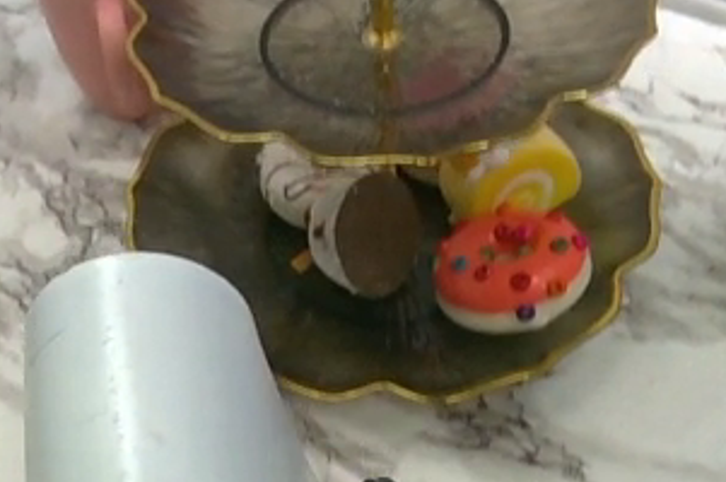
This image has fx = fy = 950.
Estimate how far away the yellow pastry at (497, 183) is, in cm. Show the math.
Real span ~ 6.3 cm
Edges: (446, 199), (575, 160)
Apparent span = sqrt((575 - 446)**2 + (199 - 160)**2) = 135 px
Depth = focal length * real span / apparent span = 950 * 6.3 / 135 = 44.3 cm
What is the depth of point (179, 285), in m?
0.117
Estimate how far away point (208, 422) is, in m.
0.105
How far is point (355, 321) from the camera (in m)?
0.440
